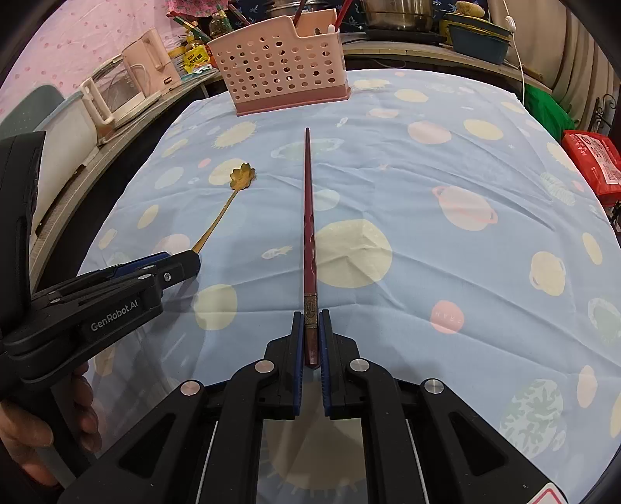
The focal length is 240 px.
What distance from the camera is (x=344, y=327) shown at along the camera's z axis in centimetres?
12.3

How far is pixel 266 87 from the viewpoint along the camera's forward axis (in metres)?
0.28

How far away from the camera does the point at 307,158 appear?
20.7cm

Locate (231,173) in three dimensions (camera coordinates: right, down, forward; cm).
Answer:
(-7.8, -8.4, 21.2)

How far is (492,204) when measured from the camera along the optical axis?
14.3 cm

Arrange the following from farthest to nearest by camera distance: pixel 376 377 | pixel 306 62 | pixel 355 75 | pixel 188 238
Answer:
1. pixel 355 75
2. pixel 306 62
3. pixel 188 238
4. pixel 376 377

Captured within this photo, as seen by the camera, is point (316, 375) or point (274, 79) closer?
point (316, 375)

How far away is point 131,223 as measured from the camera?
232 mm

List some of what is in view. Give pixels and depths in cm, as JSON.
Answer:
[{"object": "pink perforated utensil basket", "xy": [283, 70], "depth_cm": 25.3}, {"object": "dark red chopstick", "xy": [309, 233], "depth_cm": 15.5}]

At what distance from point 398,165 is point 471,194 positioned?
0.07 metres

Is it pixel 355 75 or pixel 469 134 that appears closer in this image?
pixel 469 134

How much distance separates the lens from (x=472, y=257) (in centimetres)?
12.6

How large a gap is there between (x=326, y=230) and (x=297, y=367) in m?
0.10

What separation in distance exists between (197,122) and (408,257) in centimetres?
45.4

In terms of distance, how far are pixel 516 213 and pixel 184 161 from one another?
38.2cm

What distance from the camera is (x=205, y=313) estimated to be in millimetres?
145

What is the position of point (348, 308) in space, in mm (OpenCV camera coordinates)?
(20, 26, 128)

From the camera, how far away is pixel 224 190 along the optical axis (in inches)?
8.40
